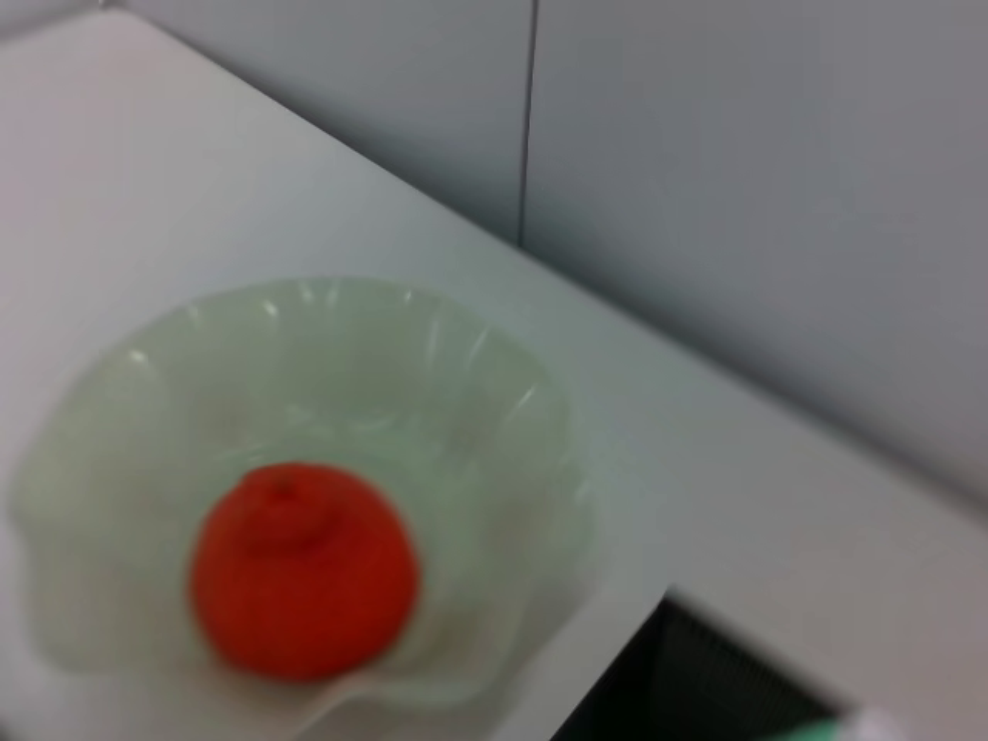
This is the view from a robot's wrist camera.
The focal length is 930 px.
how far between the plate seen at [465, 388] and the orange seen at [304, 573]
=> about 12.5cm
Not the length, the width: how wide is the orange?
=> about 8.3cm
Find the depth of the plate.
=> about 42.2cm
